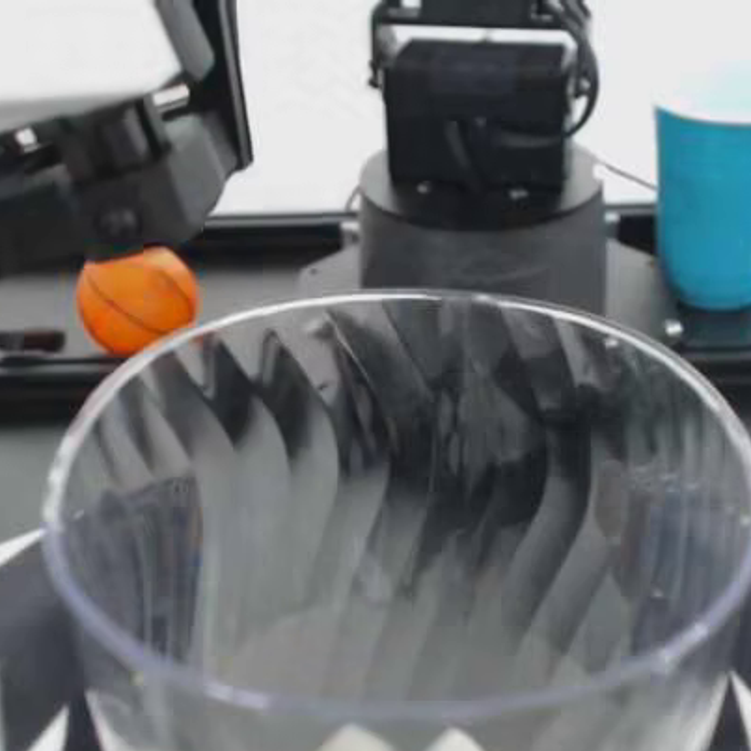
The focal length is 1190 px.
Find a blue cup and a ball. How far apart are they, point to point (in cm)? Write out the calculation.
Blue cup: at (731, 144), depth ≈ 59.9 cm
Ball: at (135, 299), depth ≈ 61.3 cm
Gap in the image plane ≈ 31.3 cm
Depth gap = 61.3 − 59.9 = 1.4 cm
Total distance = √(gap in the image plane² + depth gap²) = √(31.3² + 1.4²) = 31.3 cm
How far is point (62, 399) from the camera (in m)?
0.611
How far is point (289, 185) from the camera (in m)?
0.807
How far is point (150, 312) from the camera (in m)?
0.617
